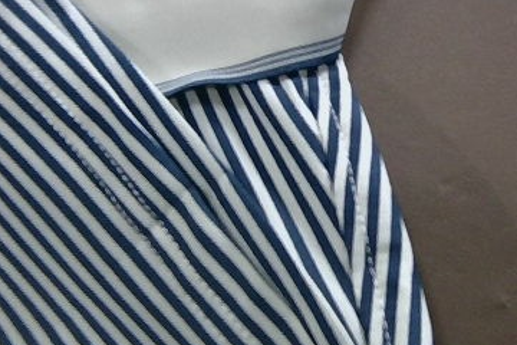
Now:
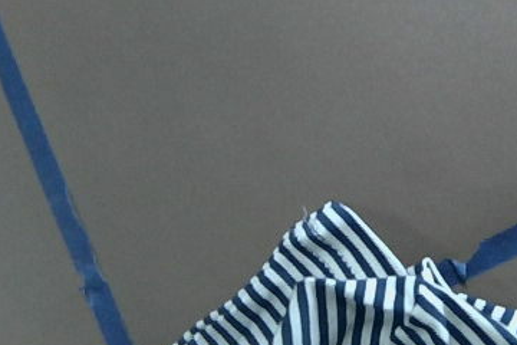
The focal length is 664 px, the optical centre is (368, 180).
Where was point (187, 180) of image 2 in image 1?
out of view
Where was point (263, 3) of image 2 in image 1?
out of view
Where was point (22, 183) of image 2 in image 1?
out of view
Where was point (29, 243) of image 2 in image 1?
out of view
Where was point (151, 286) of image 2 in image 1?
out of view
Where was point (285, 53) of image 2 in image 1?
out of view
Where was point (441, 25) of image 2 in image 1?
out of view
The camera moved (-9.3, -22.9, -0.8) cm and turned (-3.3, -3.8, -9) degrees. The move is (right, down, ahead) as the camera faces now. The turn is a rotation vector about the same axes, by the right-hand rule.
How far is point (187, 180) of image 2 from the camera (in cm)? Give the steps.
Same point in image 1: out of view, so can't triangulate
Depth ≈ 25.5 cm
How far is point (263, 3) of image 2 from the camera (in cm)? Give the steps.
Same point in image 1: out of view, so can't triangulate
Depth ≈ 25.8 cm
